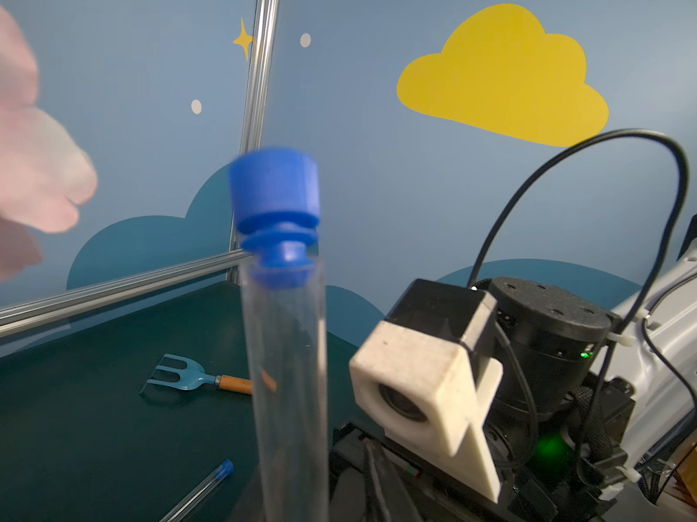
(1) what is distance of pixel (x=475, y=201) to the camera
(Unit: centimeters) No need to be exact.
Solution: 59 centimeters
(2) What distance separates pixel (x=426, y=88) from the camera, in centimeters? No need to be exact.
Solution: 58 centimeters
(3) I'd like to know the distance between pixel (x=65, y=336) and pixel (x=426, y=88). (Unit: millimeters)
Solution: 754 millimeters
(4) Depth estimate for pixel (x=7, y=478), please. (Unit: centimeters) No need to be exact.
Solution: 26 centimeters
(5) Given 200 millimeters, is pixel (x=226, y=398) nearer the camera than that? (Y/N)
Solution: N
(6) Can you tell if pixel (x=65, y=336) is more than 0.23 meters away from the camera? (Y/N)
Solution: Y
